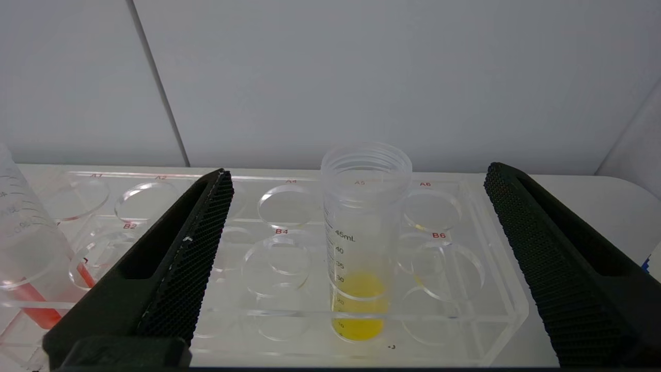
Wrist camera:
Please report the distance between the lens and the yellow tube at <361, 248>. About 117 millimeters.
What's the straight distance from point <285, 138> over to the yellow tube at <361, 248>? About 205 millimeters.
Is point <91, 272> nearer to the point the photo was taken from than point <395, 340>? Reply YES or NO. NO.
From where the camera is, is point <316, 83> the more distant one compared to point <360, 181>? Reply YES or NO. YES.
